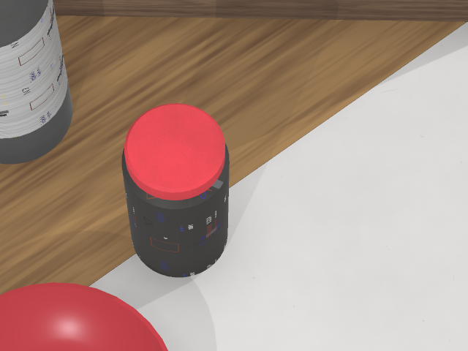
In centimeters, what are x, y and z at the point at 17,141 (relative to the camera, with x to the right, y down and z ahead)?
(-15.3, -2.4, 93.8)

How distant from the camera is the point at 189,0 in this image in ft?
3.30

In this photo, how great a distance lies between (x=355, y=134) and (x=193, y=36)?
148 millimetres

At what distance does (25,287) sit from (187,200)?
0.462ft

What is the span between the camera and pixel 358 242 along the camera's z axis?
3.097 ft

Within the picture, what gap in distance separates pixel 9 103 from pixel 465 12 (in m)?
0.36

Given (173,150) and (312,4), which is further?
(312,4)

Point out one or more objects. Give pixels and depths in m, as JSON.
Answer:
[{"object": "jar", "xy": [177, 189], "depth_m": 0.807}]

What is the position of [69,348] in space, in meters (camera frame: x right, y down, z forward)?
(-0.112, 0.117, 0.899)

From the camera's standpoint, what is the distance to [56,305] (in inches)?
35.15

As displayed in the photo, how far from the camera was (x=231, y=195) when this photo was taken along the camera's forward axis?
0.96m

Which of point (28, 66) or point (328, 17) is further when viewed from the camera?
point (328, 17)

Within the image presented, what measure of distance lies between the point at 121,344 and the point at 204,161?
0.507 feet

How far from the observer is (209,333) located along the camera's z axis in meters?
0.91

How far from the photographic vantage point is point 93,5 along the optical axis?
1.01 m

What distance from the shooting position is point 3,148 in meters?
0.94

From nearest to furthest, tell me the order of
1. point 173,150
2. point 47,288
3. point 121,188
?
point 173,150 < point 47,288 < point 121,188

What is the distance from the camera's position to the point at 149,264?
0.92 metres
